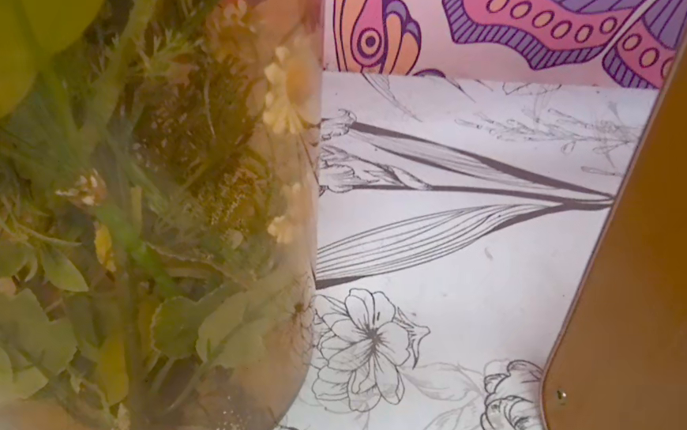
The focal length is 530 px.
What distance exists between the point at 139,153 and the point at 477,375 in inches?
6.47

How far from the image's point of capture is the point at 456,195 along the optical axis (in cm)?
31.0

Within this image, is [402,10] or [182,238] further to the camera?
[402,10]

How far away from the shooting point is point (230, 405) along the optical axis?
0.169 metres

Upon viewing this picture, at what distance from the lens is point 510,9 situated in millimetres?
415

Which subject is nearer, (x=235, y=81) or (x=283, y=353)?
(x=235, y=81)

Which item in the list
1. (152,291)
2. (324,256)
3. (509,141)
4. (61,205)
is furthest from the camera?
(509,141)

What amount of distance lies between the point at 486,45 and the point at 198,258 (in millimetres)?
356

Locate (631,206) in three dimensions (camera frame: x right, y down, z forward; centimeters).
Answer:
(7.8, -0.1, 15.2)

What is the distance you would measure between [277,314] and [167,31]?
0.305 ft

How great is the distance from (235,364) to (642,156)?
12.7 centimetres

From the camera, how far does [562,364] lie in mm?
184

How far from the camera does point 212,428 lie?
0.169 meters

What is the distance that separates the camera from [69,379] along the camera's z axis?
0.134 meters

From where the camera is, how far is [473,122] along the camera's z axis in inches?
14.52

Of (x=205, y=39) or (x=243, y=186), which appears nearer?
(x=205, y=39)

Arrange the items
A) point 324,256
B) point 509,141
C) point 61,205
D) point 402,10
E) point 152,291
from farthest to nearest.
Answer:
point 402,10
point 509,141
point 324,256
point 152,291
point 61,205

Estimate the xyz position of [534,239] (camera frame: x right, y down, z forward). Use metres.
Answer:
(0.098, 0.014, 0.282)

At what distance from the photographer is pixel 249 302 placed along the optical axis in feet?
0.506

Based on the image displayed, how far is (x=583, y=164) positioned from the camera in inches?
13.09

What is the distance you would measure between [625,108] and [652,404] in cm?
28.3

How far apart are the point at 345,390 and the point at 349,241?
0.088 m

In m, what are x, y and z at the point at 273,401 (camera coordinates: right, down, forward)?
(-0.026, 0.064, 0.187)
